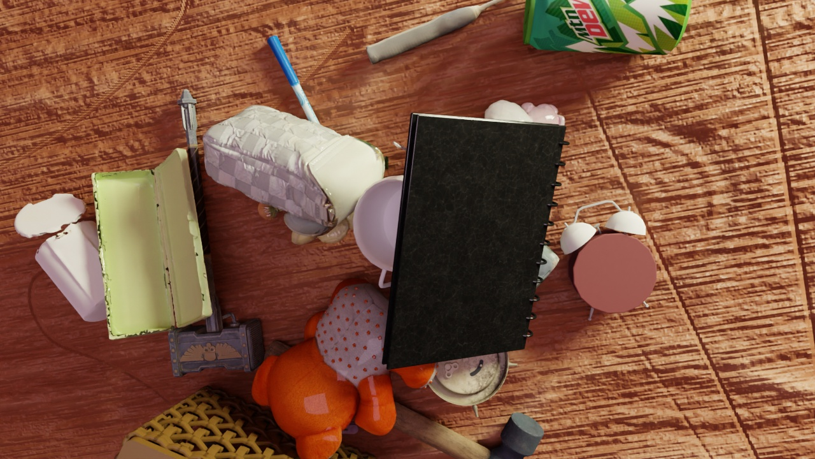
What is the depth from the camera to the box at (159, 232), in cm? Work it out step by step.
Edge pixels: (135, 170), (159, 332)
True size parallel to the image plane ≈ 17.8 cm
Apparent size = √((159 - 135)² + (332 - 170)²) = 164 px
Focal length ≈ 580 px
Distance from the camera = focal length × true size / apparent size = 580 × 17.8 / 164 = 63.0 cm
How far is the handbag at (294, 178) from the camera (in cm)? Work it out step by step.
Edge pixels: (210, 127), (357, 201)
True size parallel to the image plane ≈ 17.3 cm
Apparent size = √((357 - 210)² + (201 - 127)²) = 165 px
Distance from the camera = focal length × true size / apparent size = 580 × 17.3 / 165 = 60.8 cm
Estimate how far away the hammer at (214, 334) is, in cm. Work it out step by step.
Edge pixels: (185, 90), (185, 374)
True size parallel to the image plane ≈ 32.6 cm
Apparent size = 374 - 90 = 284 px
Distance from the camera = focal length × true size / apparent size = 580 × 32.6 / 284 = 66.6 cm
